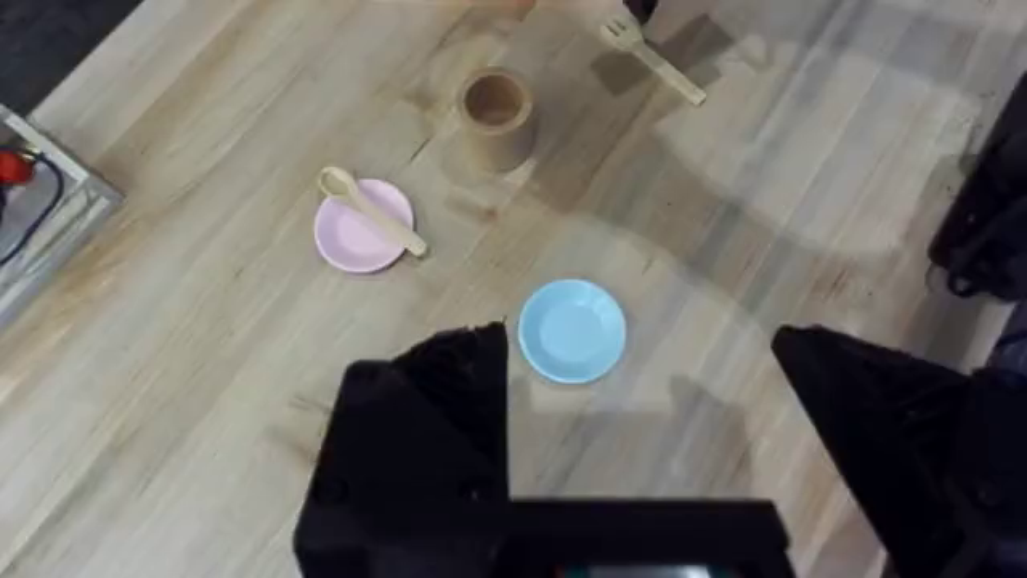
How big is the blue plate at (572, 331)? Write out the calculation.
Physical size ≈ 7.8 cm
Opposite edges: (519, 331), (625, 331)
Apparent size = 625 − 519 = 106 px
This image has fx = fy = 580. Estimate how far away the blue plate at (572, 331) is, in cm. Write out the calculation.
Depth = focal length × physical size / apparent size = 580 × 7.8 / 106 = 42.7 cm
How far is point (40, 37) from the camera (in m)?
1.280
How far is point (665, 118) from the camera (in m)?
0.488
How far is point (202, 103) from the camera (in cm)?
51.4
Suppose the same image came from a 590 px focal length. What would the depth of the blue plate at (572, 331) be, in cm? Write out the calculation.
Depth = focal length × physical size / apparent size = 590 × 7.8 / 106 = 43.4 cm
